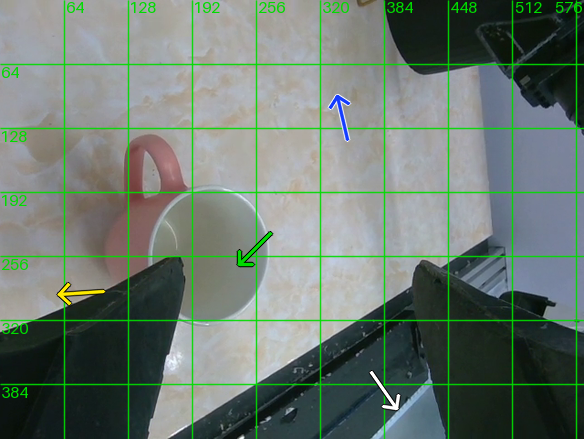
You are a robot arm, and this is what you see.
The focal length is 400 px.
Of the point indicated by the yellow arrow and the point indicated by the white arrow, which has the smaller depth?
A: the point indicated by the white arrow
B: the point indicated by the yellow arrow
B

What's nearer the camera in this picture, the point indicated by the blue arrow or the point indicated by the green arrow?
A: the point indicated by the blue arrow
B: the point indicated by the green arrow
B

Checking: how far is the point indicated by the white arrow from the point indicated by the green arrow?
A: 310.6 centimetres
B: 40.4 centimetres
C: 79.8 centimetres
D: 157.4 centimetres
B

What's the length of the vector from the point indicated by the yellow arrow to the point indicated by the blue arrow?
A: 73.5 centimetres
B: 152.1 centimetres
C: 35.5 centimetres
C

